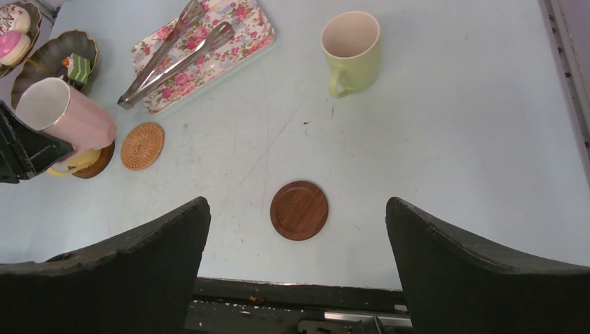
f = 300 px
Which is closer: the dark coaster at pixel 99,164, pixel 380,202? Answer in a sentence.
Of the dark coaster at pixel 99,164 and pixel 380,202, nearest the camera position is pixel 380,202.
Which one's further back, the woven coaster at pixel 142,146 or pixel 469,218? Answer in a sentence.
Given the woven coaster at pixel 142,146 and pixel 469,218, the farther one from the lens is the woven coaster at pixel 142,146.
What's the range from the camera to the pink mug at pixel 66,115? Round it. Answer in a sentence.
The camera is separated from the pink mug at pixel 66,115 by 41 centimetres.
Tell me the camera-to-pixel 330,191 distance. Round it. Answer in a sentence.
From where the picture was taken, pixel 330,191 is about 45 centimetres away.
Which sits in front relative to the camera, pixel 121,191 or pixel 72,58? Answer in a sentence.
In the comparison between pixel 121,191 and pixel 72,58, the closer to the camera is pixel 121,191.
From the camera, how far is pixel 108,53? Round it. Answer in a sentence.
The estimated depth of pixel 108,53 from the camera is 71 centimetres.
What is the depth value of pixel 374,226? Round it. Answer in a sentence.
Along the camera's viewing axis, pixel 374,226 is 42 centimetres out.
